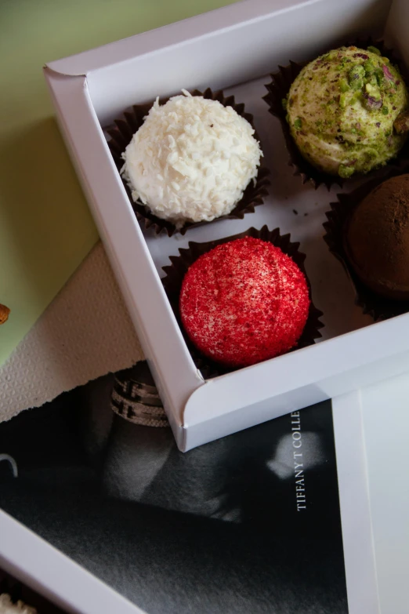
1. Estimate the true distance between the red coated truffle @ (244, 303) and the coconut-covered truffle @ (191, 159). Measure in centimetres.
Somewhere around 3.9 centimetres.
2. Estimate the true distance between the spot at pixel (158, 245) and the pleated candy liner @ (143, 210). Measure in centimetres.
Somewhere around 1.2 centimetres.
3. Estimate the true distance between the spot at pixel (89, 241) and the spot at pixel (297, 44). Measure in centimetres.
Somewhere around 7.9 centimetres.
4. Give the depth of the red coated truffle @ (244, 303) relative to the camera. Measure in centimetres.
About 23.8 centimetres from the camera.
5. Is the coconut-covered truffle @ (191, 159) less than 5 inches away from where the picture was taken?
No.
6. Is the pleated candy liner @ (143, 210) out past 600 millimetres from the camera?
No.
